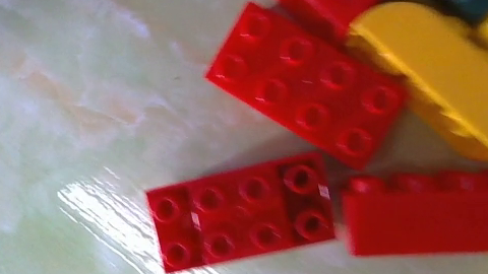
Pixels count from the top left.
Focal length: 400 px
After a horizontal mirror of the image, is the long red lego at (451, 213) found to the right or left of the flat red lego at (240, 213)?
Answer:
Left
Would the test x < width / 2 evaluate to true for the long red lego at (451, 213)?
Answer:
No
